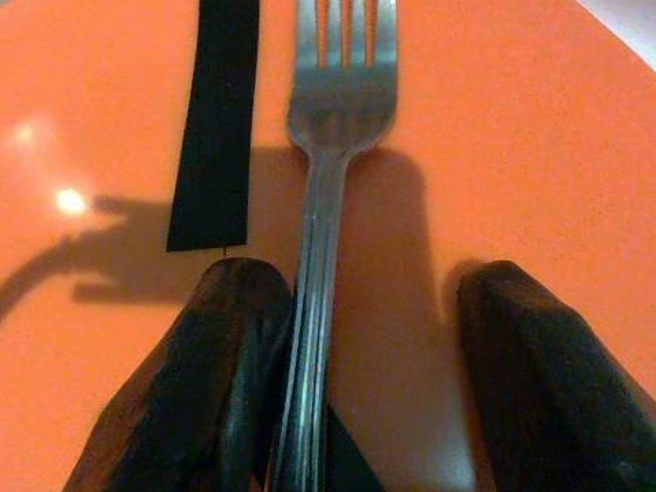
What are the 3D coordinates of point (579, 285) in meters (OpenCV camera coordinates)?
(0.043, 0.007, 0.097)

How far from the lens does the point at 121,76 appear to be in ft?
0.433

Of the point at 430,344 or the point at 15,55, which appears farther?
the point at 15,55

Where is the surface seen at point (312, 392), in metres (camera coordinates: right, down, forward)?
(-0.003, 0.024, 0.091)

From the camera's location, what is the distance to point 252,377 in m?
0.075

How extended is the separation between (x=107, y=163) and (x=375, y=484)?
0.086 metres

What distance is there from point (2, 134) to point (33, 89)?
1.5 centimetres

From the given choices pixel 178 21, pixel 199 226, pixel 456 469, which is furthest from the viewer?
pixel 178 21

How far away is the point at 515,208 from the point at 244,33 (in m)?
0.076

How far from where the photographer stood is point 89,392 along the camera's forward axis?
98mm

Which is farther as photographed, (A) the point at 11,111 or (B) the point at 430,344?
(A) the point at 11,111

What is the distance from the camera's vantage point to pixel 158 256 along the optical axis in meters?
0.110

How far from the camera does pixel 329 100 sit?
12.1 cm

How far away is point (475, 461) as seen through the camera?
0.088 metres

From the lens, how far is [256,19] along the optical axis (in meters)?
0.134

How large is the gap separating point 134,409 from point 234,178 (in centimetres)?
6.4

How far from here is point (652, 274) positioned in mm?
98

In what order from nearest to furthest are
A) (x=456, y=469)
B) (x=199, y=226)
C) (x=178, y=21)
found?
(x=456, y=469)
(x=199, y=226)
(x=178, y=21)

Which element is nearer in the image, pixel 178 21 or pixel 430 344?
pixel 430 344

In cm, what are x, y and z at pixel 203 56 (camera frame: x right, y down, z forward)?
(-3.0, -4.5, 13.1)

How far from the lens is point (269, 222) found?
0.363ft

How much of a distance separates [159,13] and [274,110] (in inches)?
1.72

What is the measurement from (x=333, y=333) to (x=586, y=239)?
0.160 feet
